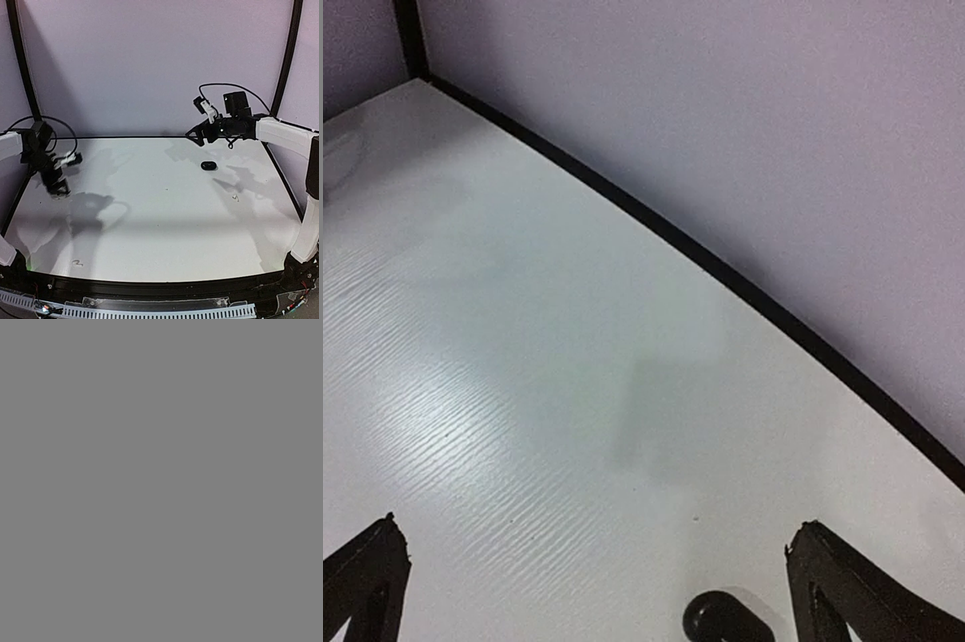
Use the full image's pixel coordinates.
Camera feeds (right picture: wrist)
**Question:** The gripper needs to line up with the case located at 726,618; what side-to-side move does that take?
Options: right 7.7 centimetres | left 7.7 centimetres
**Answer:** right 7.7 centimetres

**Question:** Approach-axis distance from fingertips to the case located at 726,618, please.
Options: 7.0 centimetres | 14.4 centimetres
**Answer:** 7.0 centimetres

